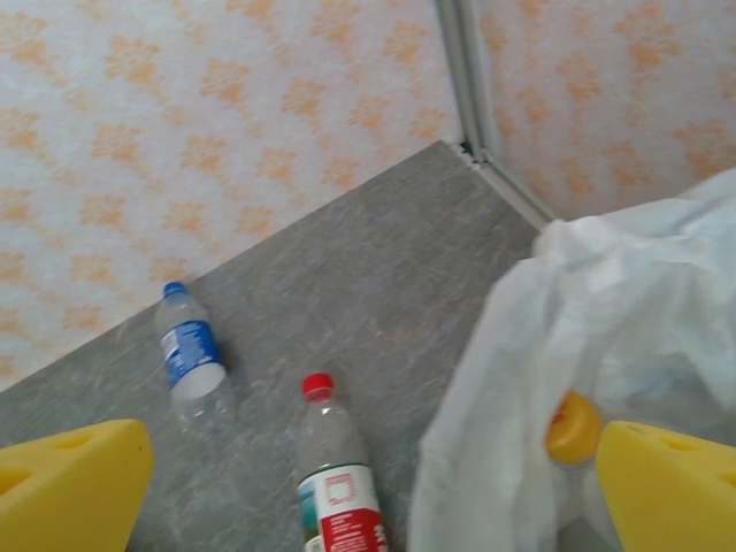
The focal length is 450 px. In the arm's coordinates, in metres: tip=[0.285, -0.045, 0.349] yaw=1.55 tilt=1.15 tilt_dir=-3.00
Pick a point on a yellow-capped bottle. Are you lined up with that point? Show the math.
Yellow-capped bottle: at (572, 429)
Where the gripper would land if lowered straight down: (437, 498)
Error right in the picture ~ 0.046 m
Error up in the picture ~ 0.030 m
Picture right, in the arm's axes = (cos(yaw), sin(yaw)) = (cos(1.55), sin(1.55)) = (0.021, 1.000)
Picture up, in the arm's axes = (-sin(yaw), cos(yaw)) = (-1.000, 0.021)
Move = error right * picture right + error up * picture up = 0.046 * (0.021, 1.000) + 0.030 * (-1.000, 0.021) = (-0.029, 0.047) m
New position = tip + move = (0.285, -0.045) + (-0.029, 0.047) = (0.256, 0.002) m
Length of the move = sqrt((-0.029)**2 + 0.047**2) = 0.055 m
Lined up (within 0.02 m)? 0.055 >= 0.02, so no
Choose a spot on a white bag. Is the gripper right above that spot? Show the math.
White bag: at (598, 334)
Where the gripper would land if lowered straight down: (437, 498)
Error right in the picture ~ 0.060 m
Error up in the picture ~ 0.048 m
Picture right, in the arm's axes = (cos(yaw), sin(yaw)) = (cos(1.55), sin(1.55)) = (0.021, 1.000)
Picture up, in the arm's axes = (-sin(yaw), cos(yaw)) = (-1.000, 0.021)
Move = error right * picture right + error up * picture up = 0.060 * (0.021, 1.000) + 0.048 * (-1.000, 0.021) = (-0.047, 0.061) m
New position = tip + move = (0.285, -0.045) + (-0.047, 0.061) = (0.238, 0.016) m
Length of the move = sqrt((-0.047)**2 + 0.061**2) = 0.077 m
Lined up (within 0.02 m)? 0.077 >= 0.02, so no
